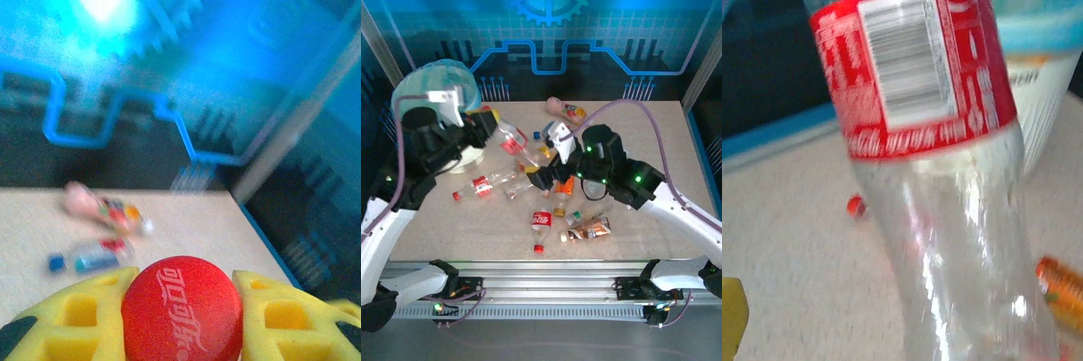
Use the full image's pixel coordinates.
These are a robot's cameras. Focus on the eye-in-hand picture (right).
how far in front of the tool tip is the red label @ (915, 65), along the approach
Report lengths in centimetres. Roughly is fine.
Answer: 4
